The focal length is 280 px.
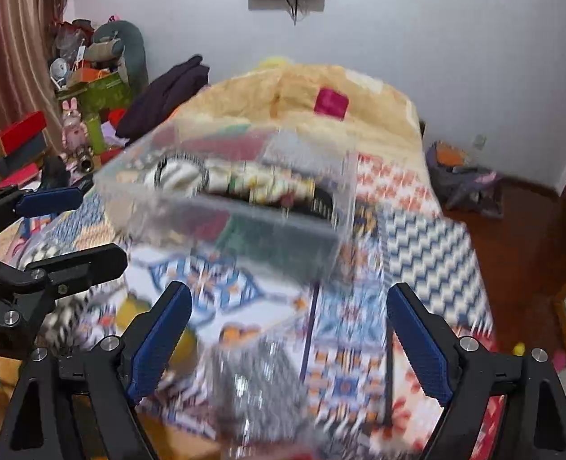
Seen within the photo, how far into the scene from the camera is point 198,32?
1.286 meters

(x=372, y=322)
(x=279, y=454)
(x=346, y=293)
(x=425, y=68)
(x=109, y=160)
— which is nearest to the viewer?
(x=279, y=454)

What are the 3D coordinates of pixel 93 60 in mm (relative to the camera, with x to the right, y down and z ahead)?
(-1273, -1096, 1257)

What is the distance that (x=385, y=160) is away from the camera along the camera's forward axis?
566 mm

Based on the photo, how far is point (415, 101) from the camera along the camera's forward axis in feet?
4.301

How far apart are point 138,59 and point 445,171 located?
6.284 feet

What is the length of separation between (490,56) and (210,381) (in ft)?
5.827

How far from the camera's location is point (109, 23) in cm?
119.7

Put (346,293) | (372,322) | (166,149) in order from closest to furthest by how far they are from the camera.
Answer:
(372,322)
(346,293)
(166,149)

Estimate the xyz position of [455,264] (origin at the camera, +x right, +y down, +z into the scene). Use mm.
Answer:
(201, 43, 278)

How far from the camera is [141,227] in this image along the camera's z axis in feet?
0.896

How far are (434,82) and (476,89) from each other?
0.276 meters

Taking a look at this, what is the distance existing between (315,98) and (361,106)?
12.7 cm

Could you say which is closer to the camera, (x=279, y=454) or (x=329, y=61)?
(x=279, y=454)

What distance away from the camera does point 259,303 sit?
236 mm

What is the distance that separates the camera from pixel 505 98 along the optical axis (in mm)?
1096

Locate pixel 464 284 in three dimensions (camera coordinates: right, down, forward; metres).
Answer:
(0.201, 0.063, 0.257)

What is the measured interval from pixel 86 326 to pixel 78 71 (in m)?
1.685

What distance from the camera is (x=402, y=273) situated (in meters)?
0.269

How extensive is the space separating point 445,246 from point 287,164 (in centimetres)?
28.9

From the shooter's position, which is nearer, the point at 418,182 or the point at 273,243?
the point at 273,243

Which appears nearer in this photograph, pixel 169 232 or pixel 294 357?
pixel 294 357

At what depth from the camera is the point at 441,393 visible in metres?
0.059
